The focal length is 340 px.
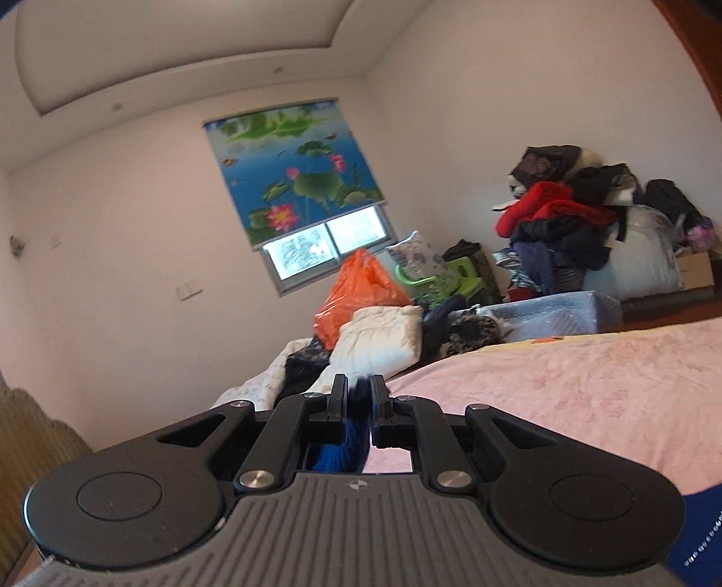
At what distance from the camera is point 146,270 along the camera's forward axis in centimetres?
199.0

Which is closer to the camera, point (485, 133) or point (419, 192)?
point (485, 133)

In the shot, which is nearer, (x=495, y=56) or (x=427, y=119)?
(x=495, y=56)

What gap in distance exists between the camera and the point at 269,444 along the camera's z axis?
0.224 feet

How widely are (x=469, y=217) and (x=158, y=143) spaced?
8.695ft

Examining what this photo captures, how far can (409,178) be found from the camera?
3.031 m

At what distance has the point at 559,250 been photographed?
147.6 centimetres

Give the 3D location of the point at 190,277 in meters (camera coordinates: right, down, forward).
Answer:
(-1.154, -0.163, 2.125)

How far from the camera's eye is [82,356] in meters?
1.725

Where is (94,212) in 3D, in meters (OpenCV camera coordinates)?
(-1.894, -0.637, 1.822)

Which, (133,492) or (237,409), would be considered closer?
(133,492)

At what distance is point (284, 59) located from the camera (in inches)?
88.29

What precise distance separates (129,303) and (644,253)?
123.14 inches

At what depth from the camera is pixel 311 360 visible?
1.249 metres

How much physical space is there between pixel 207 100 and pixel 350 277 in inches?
83.88

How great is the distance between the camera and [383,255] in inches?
108.21

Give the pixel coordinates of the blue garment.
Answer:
[348, 438]

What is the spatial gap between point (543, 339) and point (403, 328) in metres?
0.426

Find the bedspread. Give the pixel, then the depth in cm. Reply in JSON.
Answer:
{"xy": [587, 389], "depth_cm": 49.2}
